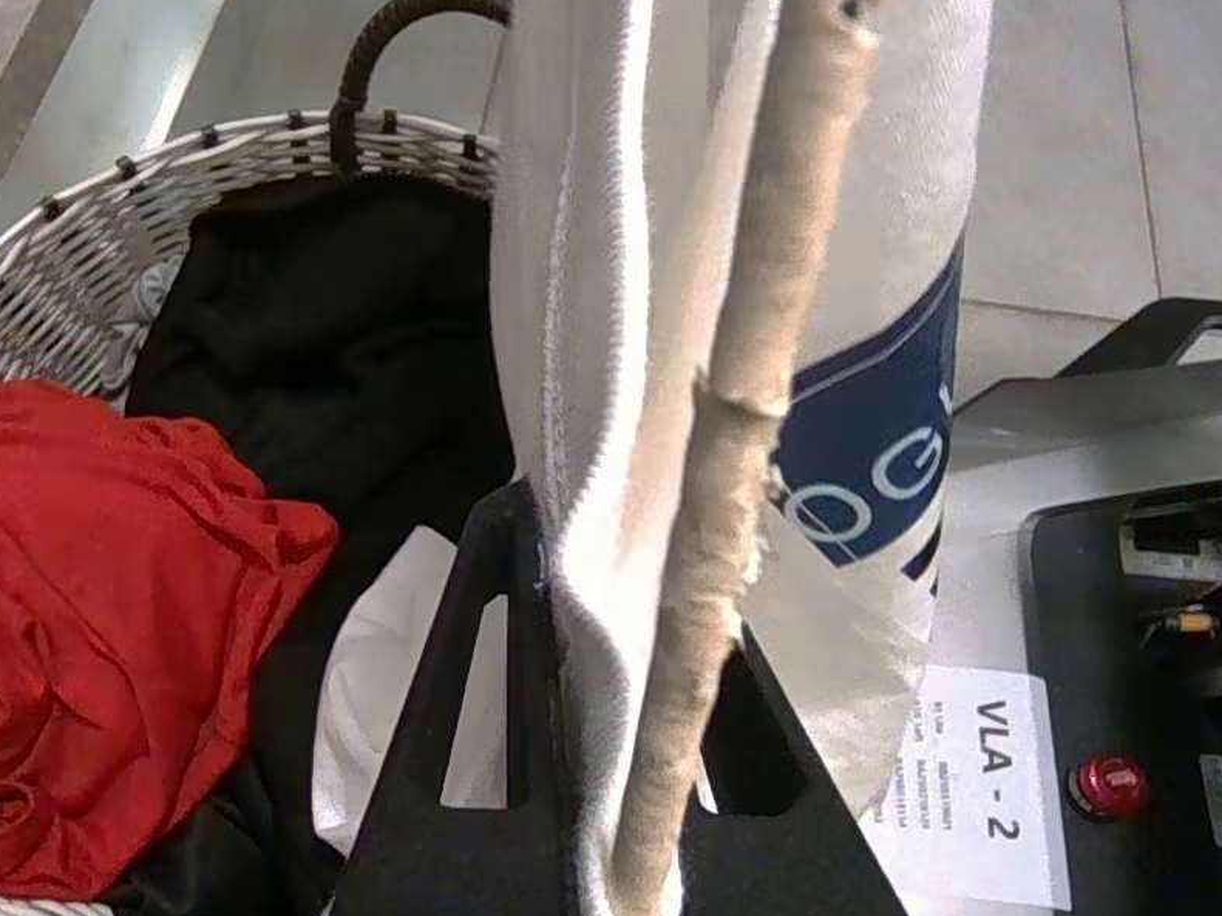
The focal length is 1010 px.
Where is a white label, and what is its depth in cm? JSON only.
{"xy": [977, 788], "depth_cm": 43.8}
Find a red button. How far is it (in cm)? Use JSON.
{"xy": [1106, 785], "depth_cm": 43.7}
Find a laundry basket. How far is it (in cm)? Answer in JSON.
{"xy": [67, 278], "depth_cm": 47.4}
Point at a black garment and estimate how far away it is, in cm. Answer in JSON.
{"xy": [328, 357], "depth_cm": 43.7}
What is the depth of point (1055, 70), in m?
0.954
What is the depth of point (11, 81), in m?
0.586
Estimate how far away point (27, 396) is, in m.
0.391
